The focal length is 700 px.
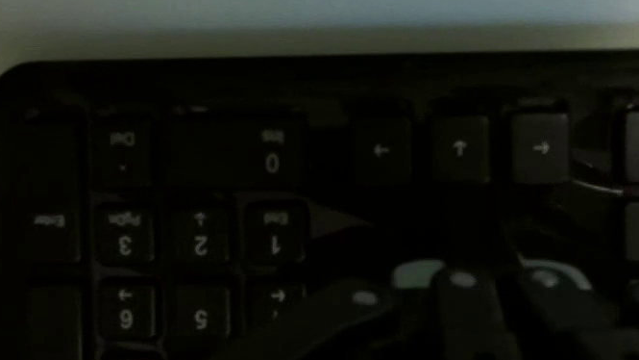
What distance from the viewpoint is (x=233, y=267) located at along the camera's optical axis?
0.177 meters

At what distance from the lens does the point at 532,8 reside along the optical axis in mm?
183

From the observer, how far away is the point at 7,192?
18.2 cm

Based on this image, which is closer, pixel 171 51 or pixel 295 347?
pixel 295 347

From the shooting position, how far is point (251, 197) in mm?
177

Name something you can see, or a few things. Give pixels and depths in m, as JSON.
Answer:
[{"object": "arrow keys", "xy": [460, 149], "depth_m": 0.171}]

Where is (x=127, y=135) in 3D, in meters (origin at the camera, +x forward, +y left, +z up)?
(0.177, 0.048, 0.011)

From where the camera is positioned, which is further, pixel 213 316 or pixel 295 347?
pixel 213 316

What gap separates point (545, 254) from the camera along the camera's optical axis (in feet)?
0.564

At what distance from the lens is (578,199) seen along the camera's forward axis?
0.560 ft

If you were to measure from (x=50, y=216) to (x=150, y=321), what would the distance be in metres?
0.037

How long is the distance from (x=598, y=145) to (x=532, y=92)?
0.020 metres

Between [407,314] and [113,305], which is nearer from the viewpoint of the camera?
[407,314]

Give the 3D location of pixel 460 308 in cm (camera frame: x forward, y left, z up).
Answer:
(11.7, -2.3, -2.1)

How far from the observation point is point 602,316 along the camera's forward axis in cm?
11.6

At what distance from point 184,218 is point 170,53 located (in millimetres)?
47

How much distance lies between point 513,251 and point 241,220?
6.7 cm

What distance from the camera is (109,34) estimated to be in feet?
0.628
